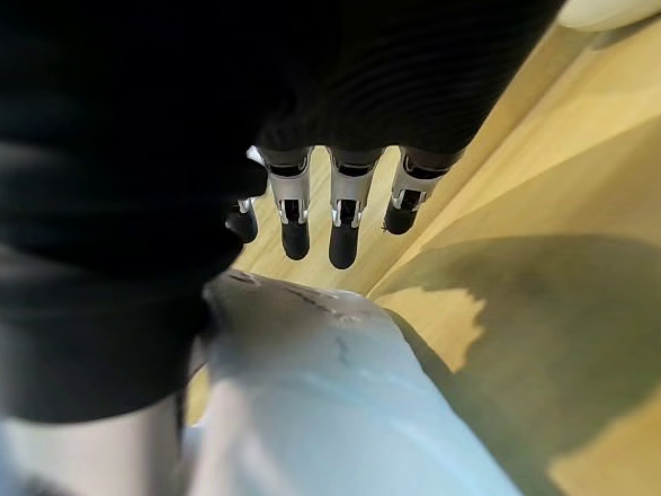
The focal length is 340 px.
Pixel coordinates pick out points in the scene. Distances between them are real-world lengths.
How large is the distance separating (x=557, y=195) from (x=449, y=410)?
6.8 cm

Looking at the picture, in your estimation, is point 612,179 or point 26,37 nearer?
point 26,37

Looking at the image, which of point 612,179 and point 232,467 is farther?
point 612,179

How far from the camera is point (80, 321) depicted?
47 millimetres

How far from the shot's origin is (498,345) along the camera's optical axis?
0.273ft

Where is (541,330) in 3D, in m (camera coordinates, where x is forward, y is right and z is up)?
(0.076, 0.047, -0.018)

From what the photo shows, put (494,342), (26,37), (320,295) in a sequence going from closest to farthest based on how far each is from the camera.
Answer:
(26,37)
(494,342)
(320,295)

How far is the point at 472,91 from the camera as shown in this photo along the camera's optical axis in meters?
0.07

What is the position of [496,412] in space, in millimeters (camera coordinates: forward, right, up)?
(72, 35, -35)

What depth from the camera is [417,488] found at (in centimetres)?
6.1

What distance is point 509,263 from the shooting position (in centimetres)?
9.9

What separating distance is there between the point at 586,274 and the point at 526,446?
0.127 ft

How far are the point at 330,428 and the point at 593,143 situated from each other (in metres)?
0.11

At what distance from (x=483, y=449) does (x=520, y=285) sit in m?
0.04

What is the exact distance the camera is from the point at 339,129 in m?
0.07

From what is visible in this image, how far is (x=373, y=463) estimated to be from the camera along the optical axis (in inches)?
2.50

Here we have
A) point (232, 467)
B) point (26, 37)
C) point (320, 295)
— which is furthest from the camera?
point (320, 295)

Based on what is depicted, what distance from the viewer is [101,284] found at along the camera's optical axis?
4.5 cm

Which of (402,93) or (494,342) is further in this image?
(494,342)

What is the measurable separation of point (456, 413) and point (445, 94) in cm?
7.0

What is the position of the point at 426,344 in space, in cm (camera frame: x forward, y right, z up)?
(11.0, 3.1, -3.1)

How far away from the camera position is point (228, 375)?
0.07m

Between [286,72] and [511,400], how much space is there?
0.07 metres
